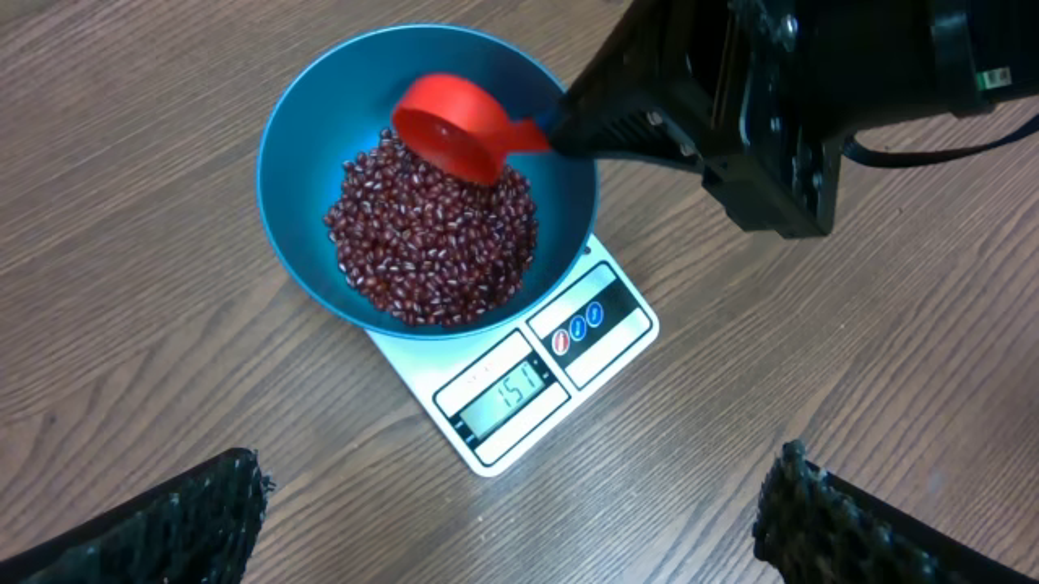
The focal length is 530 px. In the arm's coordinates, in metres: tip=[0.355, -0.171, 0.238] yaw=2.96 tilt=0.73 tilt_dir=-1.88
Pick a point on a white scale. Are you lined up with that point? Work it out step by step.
White scale: at (504, 380)
Going straight down, the gripper lands at: (475, 449)
Gap right in the picture ≈ 0.016 m
Gap up in the picture ≈ 0.041 m
Picture right, in the arm's axes = (cos(yaw), sin(yaw)) = (cos(2.96), sin(2.96)) = (-0.984, 0.181)
Picture up, in the arm's axes = (-sin(yaw), cos(yaw)) = (-0.181, -0.984)
Move = gap right × picture right + gap up × picture up = 0.016 × (-0.984, 0.181) + 0.041 × (-0.181, -0.984) = (-0.023, -0.037) m
New position = tip + move = (0.355, -0.171) + (-0.023, -0.037) = (0.332, -0.208) m
Distance to move = √((-0.023)² + (-0.037)²) = 0.044 m
Lined up (within 0.02 m)? 0.044 ≥ 0.02, so no
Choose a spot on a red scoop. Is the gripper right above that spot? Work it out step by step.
Red scoop: at (452, 122)
Going straight down, the gripper lands at: (475, 449)
Gap right in the picture ≈ -0.019 m
Gap up in the picture ≈ 0.154 m
Picture right, in the arm's axes = (cos(yaw), sin(yaw)) = (cos(2.96), sin(2.96)) = (-0.984, 0.181)
Picture up, in the arm's axes = (-sin(yaw), cos(yaw)) = (-0.181, -0.984)
Move = gap right × picture right + gap up × picture up = -0.019 × (-0.984, 0.181) + 0.154 × (-0.181, -0.984) = (-0.009, -0.155) m
New position = tip + move = (0.355, -0.171) + (-0.009, -0.155) = (0.346, -0.326) m
Distance to move = √((-0.009)² + (-0.155)²) = 0.155 m
Lined up (within 0.02 m)? 0.155 ≥ 0.02, so no
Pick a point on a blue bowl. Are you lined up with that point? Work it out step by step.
Blue bowl: at (333, 111)
Going straight down, the gripper lands at: (475, 449)
Gap right in the picture ≈ -0.085 m
Gap up in the picture ≈ 0.181 m
Picture right, in the arm's axes = (cos(yaw), sin(yaw)) = (cos(2.96), sin(2.96)) = (-0.984, 0.181)
Picture up, in the arm's axes = (-sin(yaw), cos(yaw)) = (-0.181, -0.984)
Move = gap right × picture right + gap up × picture up = -0.085 × (-0.984, 0.181) + 0.181 × (-0.181, -0.984) = (0.051, -0.193) m
New position = tip + move = (0.355, -0.171) + (0.051, -0.193) = (0.406, -0.364) m
Distance to move = √(0.051² + (-0.193)²) = 0.200 m
Lined up (within 0.02 m)? 0.200 ≥ 0.02, so no
